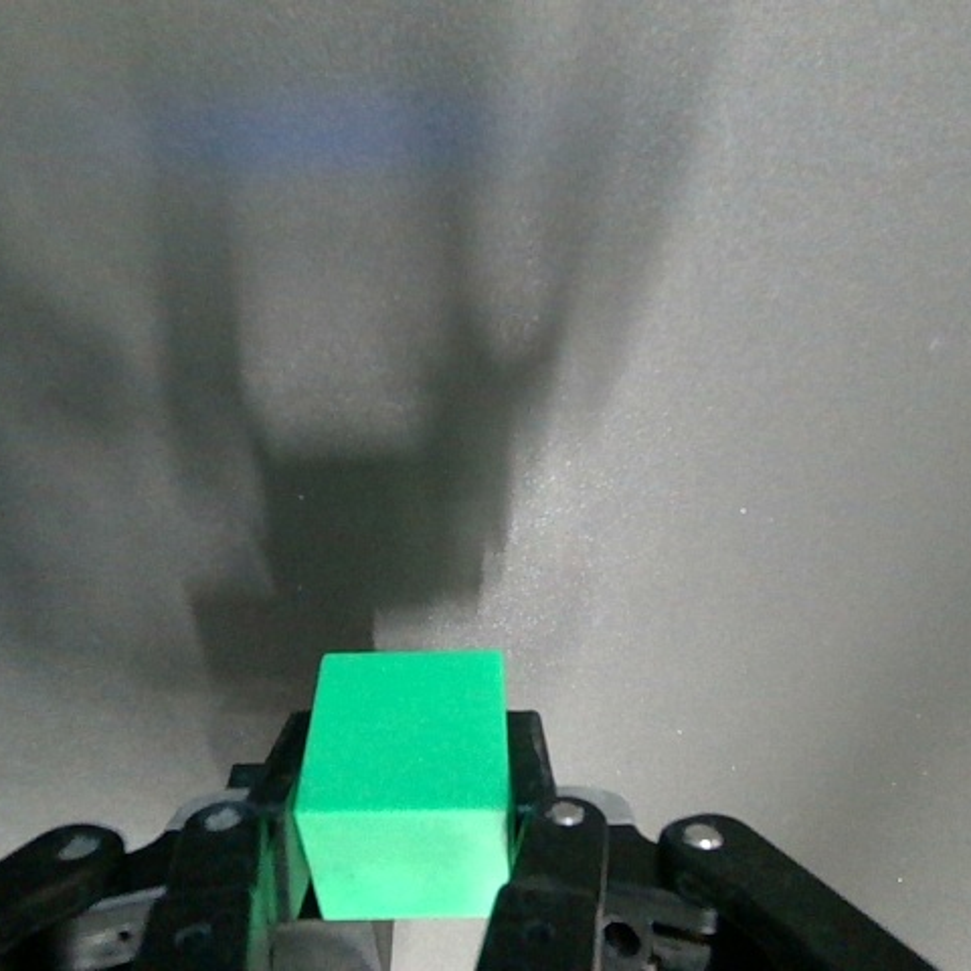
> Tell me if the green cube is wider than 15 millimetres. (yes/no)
yes
